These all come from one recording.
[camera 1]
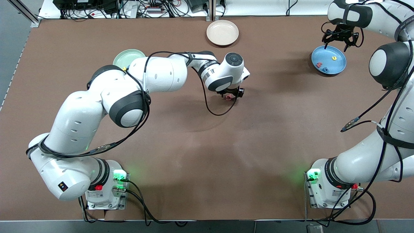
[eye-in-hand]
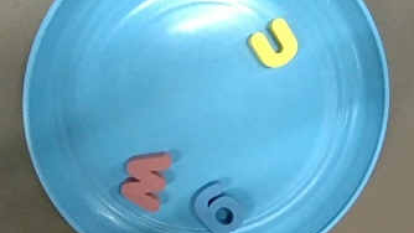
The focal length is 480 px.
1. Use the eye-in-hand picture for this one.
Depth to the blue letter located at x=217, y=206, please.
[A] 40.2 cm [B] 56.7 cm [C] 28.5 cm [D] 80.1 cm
C
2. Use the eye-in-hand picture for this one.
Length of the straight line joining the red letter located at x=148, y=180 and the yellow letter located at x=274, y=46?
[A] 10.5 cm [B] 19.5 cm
A
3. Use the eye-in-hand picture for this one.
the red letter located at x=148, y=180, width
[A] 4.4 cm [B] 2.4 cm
B
